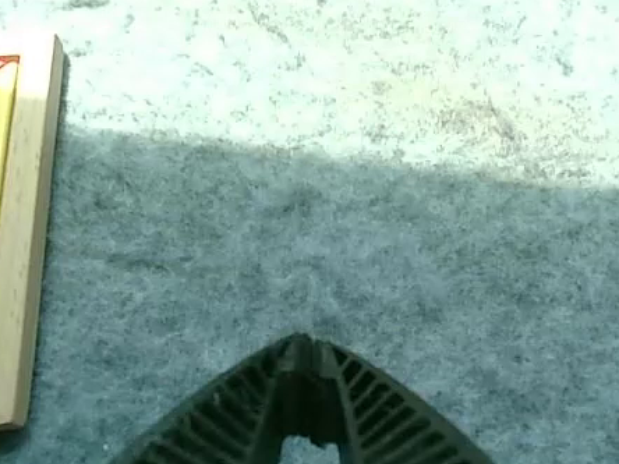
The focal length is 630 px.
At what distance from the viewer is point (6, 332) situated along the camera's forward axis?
0.529 ft

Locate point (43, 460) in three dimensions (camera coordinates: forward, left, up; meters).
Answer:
(0.156, 0.064, -0.055)

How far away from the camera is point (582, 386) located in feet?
0.525

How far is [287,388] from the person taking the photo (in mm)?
111

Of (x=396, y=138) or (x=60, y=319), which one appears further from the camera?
(x=396, y=138)

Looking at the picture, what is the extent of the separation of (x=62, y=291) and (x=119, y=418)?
1.53 inches

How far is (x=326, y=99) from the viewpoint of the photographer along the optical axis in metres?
0.200

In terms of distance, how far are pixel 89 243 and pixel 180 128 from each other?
4.4 cm

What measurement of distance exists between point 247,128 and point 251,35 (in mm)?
37

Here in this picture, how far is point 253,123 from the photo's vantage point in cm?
19.6

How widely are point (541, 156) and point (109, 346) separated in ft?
0.447

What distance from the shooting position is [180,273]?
176 mm

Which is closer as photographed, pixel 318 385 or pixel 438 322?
pixel 318 385

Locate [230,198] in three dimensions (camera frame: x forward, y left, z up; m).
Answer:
(0.185, 0.023, 0.010)

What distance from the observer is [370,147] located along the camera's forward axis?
192 mm

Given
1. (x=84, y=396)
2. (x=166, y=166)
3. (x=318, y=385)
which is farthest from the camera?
(x=166, y=166)

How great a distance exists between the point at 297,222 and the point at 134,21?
93 millimetres

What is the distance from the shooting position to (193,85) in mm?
203

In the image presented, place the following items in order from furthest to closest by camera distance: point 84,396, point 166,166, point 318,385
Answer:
point 166,166 > point 84,396 > point 318,385

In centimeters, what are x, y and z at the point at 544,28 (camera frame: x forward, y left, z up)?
(21.2, -8.1, 7.0)

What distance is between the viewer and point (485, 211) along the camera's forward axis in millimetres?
182

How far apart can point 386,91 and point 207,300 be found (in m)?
0.087

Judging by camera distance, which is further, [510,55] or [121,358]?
[510,55]
